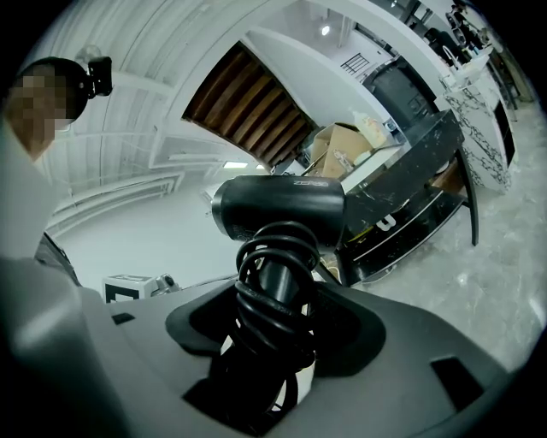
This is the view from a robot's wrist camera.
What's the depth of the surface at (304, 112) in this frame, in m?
1.980 m
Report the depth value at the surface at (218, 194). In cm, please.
12.3 cm
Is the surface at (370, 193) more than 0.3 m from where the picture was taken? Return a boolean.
true
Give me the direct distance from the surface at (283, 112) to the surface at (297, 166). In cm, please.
108.2 cm
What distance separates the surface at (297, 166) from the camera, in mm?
1744 mm
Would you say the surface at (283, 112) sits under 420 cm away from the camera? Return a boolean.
true
